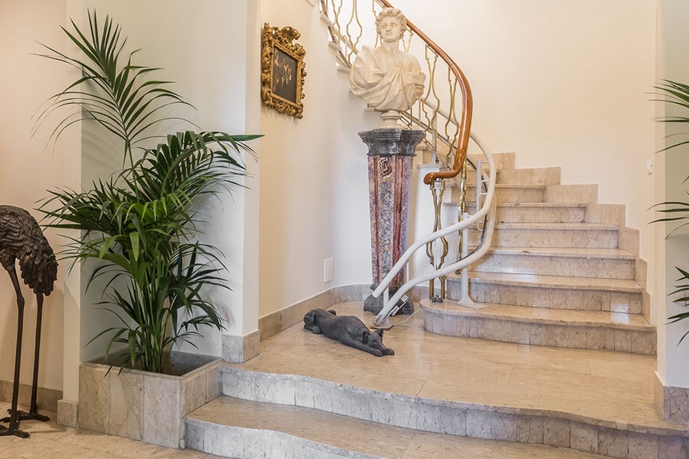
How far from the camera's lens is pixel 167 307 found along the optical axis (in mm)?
2913

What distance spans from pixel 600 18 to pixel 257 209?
3639 millimetres

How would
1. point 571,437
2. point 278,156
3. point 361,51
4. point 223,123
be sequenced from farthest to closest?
1. point 361,51
2. point 278,156
3. point 223,123
4. point 571,437

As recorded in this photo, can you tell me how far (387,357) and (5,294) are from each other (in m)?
2.33

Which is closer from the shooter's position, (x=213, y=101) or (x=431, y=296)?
(x=213, y=101)

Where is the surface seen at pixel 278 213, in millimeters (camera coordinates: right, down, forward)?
(-475, -122, 3917)

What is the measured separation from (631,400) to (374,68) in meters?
2.72

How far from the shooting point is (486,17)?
5.49 metres

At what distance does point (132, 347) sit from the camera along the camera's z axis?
2.84 metres

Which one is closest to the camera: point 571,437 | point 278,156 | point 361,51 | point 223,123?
point 571,437

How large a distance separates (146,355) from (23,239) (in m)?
0.85

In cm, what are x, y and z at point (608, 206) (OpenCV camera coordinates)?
(205, -20, 473)

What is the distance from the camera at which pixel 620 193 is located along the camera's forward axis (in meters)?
4.84

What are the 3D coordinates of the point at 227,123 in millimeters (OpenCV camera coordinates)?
(-659, -592, 3059)

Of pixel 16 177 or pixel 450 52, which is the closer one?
pixel 16 177

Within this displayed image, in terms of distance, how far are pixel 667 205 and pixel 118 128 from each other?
265 centimetres

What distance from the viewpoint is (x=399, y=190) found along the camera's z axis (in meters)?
4.29

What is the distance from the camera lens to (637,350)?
348cm

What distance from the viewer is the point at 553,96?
5.25 meters

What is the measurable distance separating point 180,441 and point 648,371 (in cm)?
237

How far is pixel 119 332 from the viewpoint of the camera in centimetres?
288

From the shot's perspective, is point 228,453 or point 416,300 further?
point 416,300

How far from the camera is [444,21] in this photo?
5600mm
